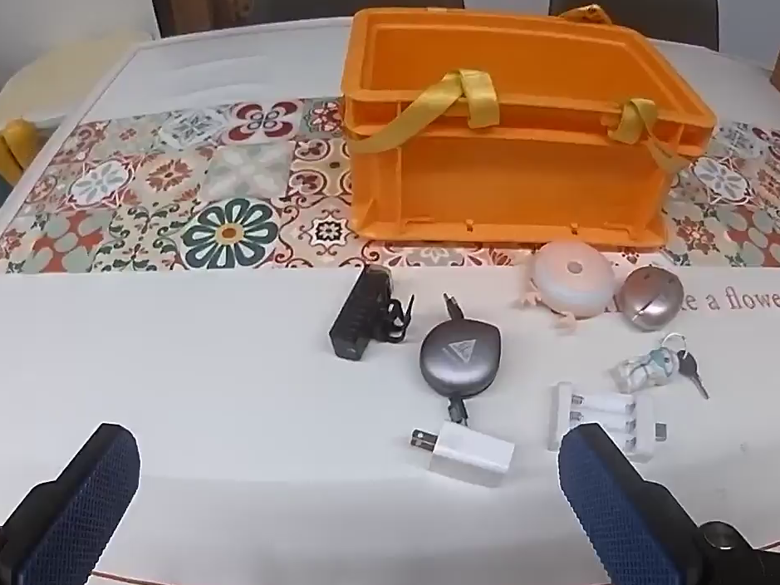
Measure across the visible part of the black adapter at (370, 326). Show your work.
Physical size ≈ 6.3 cm
Edge pixels: (352, 361), (392, 287)
Size in pixels = √((392 - 352)² + (361 - 287)²) = 84 px
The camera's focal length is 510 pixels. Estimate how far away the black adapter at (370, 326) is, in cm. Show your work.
Distance = focal length × physical size / size in pixels = 510 × 6.3 / 84 = 38.2 cm
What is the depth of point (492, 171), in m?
0.380
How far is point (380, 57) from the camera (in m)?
0.470
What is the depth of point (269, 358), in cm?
37.0
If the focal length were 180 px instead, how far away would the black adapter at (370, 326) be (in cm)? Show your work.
Distance = focal length × physical size / size in pixels = 180 × 6.3 / 84 = 13.5 cm
